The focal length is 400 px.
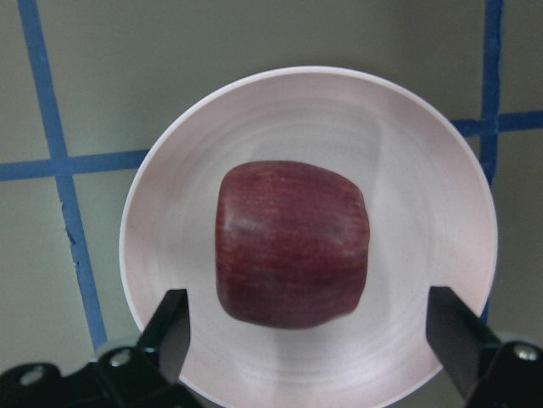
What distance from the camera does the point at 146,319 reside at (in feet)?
0.72

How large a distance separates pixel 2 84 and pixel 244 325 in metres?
0.19

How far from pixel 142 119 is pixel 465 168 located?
0.563ft

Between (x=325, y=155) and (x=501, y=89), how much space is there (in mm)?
102

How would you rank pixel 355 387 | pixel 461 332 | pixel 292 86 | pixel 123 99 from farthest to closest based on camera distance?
pixel 355 387, pixel 123 99, pixel 292 86, pixel 461 332

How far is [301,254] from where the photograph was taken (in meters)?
0.15

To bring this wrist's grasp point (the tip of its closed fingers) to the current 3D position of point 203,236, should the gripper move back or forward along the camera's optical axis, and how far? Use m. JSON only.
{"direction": "forward", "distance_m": 0.070}

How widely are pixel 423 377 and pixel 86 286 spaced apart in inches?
8.13

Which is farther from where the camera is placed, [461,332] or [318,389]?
[318,389]

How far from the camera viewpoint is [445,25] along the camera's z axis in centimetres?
20.6

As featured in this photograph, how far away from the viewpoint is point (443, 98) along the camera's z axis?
0.22 m

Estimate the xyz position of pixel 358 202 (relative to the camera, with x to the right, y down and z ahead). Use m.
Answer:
(0.034, 0.000, 0.167)

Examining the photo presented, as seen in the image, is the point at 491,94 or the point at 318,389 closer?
the point at 491,94

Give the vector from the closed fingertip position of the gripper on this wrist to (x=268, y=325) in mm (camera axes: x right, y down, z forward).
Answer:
(-16, 13, 9)

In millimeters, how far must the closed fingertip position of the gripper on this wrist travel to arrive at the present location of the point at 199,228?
92

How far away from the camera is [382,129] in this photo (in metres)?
0.21

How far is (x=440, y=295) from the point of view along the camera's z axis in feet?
0.44

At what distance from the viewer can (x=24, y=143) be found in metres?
0.22

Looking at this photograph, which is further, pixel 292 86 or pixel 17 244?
pixel 17 244

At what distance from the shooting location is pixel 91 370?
0.310ft

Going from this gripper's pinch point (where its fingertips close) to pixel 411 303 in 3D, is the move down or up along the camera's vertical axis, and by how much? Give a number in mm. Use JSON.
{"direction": "down", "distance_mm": 21}

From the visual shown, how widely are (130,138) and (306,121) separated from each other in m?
0.10

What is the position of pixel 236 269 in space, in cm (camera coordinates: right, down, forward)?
(-1.7, 2.6, 15.6)

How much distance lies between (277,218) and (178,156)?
0.253ft

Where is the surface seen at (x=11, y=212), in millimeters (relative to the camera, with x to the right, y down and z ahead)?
(-155, 6, 230)

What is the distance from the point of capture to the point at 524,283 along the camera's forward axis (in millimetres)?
244

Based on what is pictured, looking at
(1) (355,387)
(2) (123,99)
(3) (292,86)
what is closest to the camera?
(3) (292,86)
